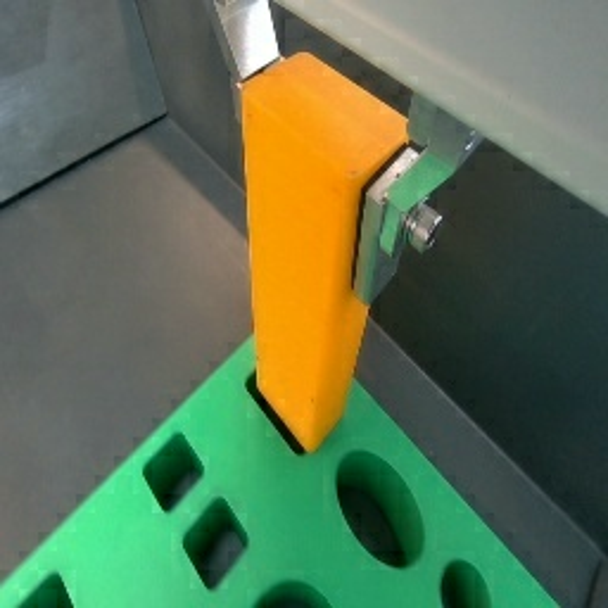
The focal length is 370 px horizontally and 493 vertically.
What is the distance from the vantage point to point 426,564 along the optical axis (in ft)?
0.641

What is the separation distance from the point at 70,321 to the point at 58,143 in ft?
0.577

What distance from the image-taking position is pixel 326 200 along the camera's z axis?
0.111 metres

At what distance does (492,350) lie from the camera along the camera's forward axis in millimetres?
264

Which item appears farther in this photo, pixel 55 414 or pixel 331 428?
pixel 55 414

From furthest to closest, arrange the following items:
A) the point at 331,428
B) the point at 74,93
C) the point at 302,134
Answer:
the point at 74,93 > the point at 331,428 > the point at 302,134

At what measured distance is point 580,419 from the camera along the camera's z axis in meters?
0.237

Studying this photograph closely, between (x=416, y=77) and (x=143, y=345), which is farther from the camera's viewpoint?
(x=143, y=345)

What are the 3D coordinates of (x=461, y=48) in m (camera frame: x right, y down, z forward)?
(0.031, -0.036, 0.068)

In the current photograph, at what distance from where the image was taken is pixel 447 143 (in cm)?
9.3

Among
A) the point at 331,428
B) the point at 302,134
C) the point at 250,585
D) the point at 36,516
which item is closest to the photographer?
the point at 302,134

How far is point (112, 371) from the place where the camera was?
0.961 feet

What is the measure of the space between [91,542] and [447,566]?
0.191 metres

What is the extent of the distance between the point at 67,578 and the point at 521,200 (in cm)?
29.7

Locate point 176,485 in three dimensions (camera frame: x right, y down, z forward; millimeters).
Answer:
(-80, 91, 246)

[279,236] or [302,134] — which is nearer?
[302,134]

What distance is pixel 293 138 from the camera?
0.110 m

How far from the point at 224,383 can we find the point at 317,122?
15.9 cm

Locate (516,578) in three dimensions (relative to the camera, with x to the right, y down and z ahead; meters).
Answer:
(0.116, 0.109, 0.194)

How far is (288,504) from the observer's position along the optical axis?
20.6 centimetres

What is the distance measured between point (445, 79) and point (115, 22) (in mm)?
473

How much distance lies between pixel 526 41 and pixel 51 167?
453 mm

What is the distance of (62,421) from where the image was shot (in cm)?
27.2
